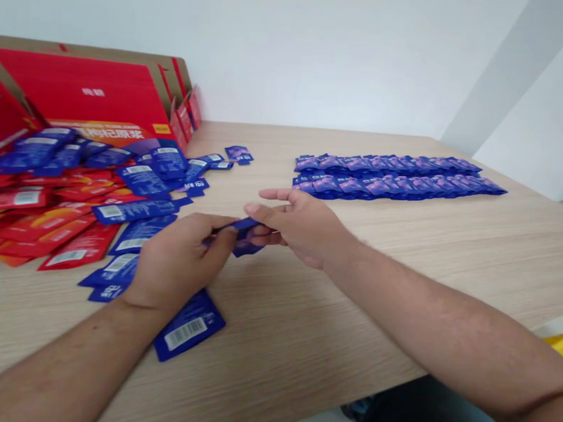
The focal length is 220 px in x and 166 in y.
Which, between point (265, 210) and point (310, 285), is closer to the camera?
point (265, 210)

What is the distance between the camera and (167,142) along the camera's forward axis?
0.608 metres

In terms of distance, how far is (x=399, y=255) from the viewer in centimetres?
37.1

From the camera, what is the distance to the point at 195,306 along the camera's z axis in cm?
31.7

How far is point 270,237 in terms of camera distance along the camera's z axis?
11.34 inches

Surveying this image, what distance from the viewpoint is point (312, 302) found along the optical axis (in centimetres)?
32.1

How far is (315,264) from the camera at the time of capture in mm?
249

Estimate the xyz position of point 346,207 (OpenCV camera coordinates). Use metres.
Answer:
(0.151, -0.011, 0.495)

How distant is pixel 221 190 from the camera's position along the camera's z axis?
547 mm

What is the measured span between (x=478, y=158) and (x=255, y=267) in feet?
3.966

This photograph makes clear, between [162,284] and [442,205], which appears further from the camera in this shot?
[442,205]

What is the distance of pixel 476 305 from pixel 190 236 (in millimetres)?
296

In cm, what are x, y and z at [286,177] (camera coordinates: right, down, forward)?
(1.7, -12.1, 59.8)

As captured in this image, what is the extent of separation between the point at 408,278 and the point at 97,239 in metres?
0.455

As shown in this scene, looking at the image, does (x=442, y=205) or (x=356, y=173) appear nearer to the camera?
(x=442, y=205)

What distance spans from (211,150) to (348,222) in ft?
1.704

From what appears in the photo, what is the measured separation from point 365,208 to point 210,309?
0.367 m

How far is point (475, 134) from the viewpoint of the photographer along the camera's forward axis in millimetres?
862

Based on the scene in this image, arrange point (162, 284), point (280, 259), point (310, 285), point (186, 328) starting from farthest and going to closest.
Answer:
point (280, 259), point (310, 285), point (186, 328), point (162, 284)

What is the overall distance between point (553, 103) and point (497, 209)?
0.806 metres

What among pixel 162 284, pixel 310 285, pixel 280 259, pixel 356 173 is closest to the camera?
pixel 162 284

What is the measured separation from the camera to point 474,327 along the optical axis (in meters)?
0.175

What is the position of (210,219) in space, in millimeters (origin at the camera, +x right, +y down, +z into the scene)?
(-73, 11, 262)
